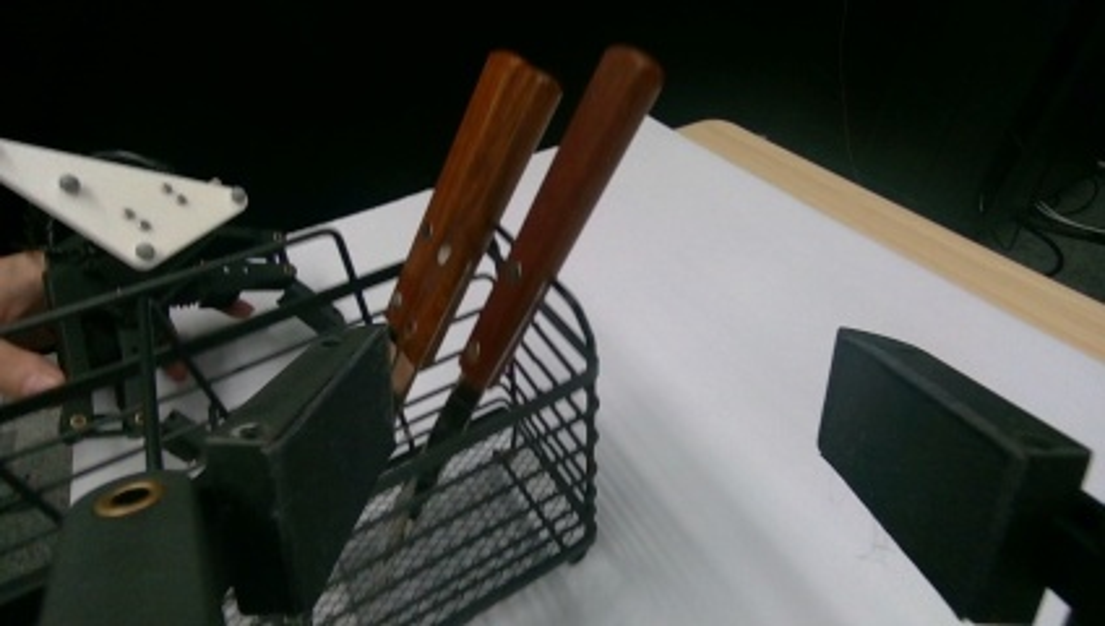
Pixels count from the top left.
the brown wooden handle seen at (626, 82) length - 4 inches
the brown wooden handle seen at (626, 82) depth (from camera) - 5 inches
